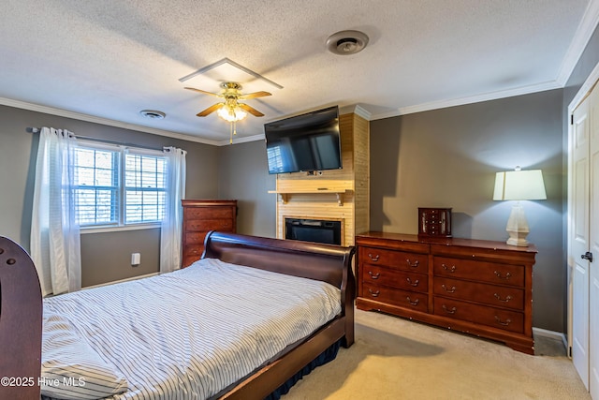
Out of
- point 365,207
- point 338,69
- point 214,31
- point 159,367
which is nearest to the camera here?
point 159,367

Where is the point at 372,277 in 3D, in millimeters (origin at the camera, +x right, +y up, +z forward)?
(859, -909, 3373)

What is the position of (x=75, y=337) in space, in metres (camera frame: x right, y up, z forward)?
(-1.16, -0.71, 1.49)

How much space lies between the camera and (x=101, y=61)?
2420 mm

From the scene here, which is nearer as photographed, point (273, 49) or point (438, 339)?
point (273, 49)

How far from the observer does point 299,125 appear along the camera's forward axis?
3.73 meters

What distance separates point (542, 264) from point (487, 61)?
2029mm

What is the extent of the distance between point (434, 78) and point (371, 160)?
1407 millimetres

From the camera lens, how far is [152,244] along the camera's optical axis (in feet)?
15.7

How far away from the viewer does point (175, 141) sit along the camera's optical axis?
201 inches

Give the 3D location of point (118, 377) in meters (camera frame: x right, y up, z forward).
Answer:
(-0.74, -0.72, 1.17)

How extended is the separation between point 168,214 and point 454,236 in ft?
14.0

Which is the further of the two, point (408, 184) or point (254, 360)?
point (408, 184)

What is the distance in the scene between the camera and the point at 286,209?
14.7 feet

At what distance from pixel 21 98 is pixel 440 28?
4.42 metres

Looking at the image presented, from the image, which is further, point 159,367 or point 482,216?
point 482,216

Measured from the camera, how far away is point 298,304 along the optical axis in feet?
6.84

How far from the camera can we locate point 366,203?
395cm

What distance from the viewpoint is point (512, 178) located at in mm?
2709

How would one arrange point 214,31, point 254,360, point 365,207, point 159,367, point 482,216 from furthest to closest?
point 365,207 > point 482,216 > point 214,31 > point 254,360 > point 159,367

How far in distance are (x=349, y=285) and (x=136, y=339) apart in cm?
161

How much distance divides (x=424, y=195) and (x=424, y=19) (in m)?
2.16

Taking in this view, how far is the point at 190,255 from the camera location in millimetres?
4727
